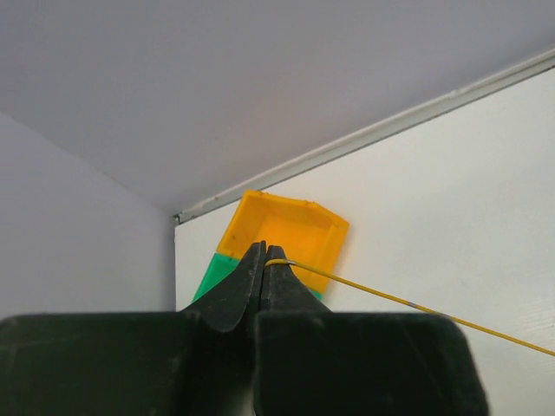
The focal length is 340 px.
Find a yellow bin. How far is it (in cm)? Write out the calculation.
Location: (309, 231)
Opposite edges: (230, 221), (342, 243)
Span in the image = √((342 − 230)² + (243 − 221)²) = 114 px
Actual span ≈ 18.6 cm
Distance = focal length × actual span / span in the image = 340 × 18.6 / 114 = 55.5 cm
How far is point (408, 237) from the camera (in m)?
0.52
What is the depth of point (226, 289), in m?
0.09
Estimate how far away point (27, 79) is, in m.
0.46
